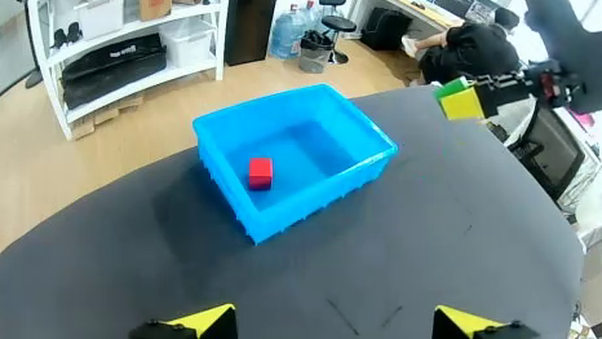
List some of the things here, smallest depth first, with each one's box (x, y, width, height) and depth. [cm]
red cube: [248, 158, 25, 32], 32.4 cm
blue plastic bin: [192, 84, 206, 159], 42.0 cm
white plastic box: [159, 17, 55, 50], 121.4 cm
trash can: [298, 31, 35, 43], 174.1 cm
blue water bottle: [270, 4, 34, 54], 174.4 cm
black case: [360, 8, 52, 42], 231.6 cm

